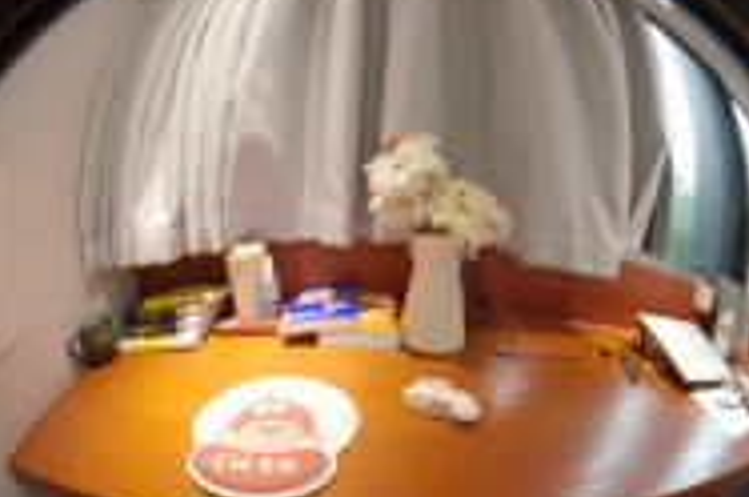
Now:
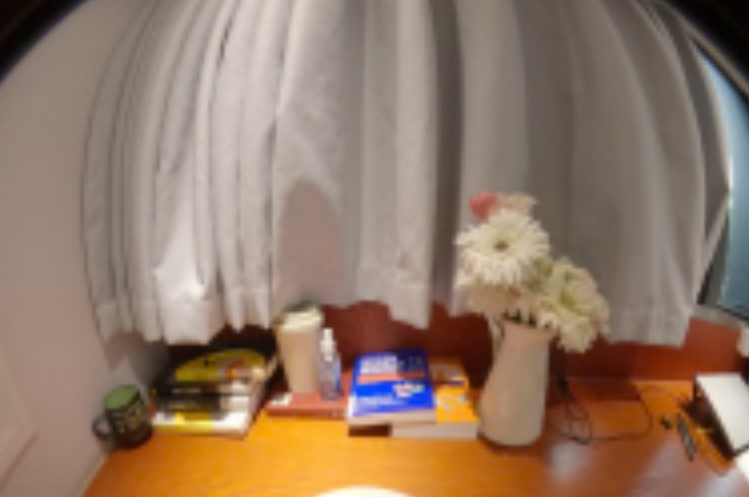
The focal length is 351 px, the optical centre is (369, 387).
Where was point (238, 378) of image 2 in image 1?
[192, 302]
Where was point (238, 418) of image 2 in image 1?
[189, 334]
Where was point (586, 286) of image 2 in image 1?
[482, 198]
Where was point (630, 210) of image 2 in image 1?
[539, 147]
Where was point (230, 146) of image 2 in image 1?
[198, 113]
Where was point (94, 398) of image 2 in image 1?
[72, 321]
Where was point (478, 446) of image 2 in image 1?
[399, 353]
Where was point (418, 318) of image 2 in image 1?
[340, 238]
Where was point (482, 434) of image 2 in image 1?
[402, 343]
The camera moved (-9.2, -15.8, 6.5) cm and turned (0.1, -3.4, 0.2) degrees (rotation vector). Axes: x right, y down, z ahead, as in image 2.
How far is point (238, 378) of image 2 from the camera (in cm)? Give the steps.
In image 1: (192, 302)
Lens distortion: too large to triangulate
Depth by eye ≈ 61.3 cm
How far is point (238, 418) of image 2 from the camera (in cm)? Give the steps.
In image 1: (189, 334)
Lens distortion: too large to triangulate
Depth by eye ≈ 59.9 cm
